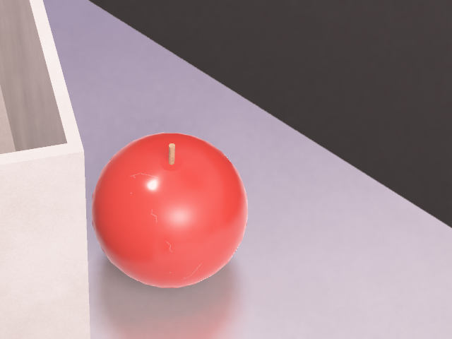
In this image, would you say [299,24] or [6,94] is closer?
[6,94]

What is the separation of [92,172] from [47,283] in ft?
0.580

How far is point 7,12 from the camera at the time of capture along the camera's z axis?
590mm

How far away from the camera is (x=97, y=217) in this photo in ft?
1.986

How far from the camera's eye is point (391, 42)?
1094 mm

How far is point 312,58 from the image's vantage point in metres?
1.165

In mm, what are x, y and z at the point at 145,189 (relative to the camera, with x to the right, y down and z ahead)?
(-32, 8, 590)

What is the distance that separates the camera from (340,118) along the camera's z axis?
3.893 feet

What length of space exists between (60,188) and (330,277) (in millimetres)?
205

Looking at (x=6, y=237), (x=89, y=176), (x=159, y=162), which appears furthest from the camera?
(x=89, y=176)

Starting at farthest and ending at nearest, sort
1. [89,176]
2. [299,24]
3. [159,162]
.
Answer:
[299,24], [89,176], [159,162]

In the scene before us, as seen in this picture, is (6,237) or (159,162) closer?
(6,237)

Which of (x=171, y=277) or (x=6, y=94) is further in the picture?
(x=6, y=94)

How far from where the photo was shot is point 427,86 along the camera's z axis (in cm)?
109.6

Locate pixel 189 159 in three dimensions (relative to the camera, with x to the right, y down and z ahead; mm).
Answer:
(-15, -4, 599)

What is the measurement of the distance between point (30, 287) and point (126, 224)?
100mm

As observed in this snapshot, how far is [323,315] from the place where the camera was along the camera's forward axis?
0.625 metres

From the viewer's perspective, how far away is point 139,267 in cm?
59.9

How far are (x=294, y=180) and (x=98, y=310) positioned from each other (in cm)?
11.4

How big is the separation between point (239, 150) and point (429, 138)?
46.9 centimetres

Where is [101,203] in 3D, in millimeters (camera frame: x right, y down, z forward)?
(-51, 14, 602)

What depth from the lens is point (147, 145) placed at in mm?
605

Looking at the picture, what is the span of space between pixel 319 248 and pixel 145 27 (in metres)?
0.673
